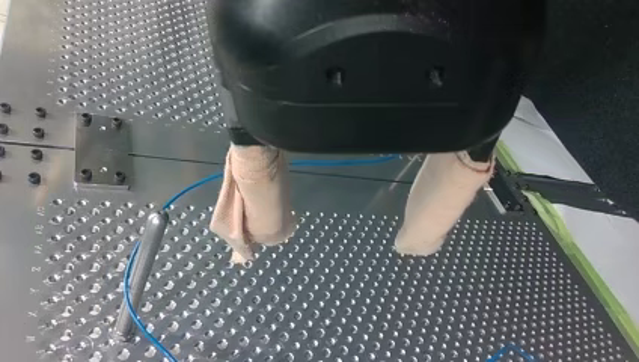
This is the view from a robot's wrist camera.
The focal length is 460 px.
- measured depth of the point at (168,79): 60.3 cm.
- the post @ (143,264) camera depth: 29.8 cm.
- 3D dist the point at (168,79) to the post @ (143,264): 37.4 cm.
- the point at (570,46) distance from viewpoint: 115.6 cm.
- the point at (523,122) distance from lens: 107.3 cm.
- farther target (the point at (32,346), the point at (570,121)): The point at (570,121).
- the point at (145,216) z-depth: 45.3 cm.
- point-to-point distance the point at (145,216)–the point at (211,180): 9.2 cm.
